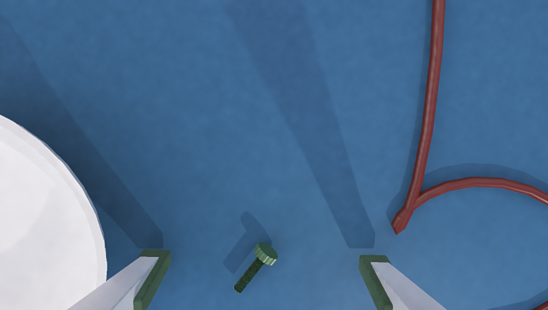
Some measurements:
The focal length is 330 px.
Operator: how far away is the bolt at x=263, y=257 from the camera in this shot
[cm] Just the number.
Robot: 12.5
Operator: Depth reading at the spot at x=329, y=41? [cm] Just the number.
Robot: 11.7
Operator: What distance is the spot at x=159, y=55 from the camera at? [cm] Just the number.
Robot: 11.6
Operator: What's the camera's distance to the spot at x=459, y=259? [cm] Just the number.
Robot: 13.7
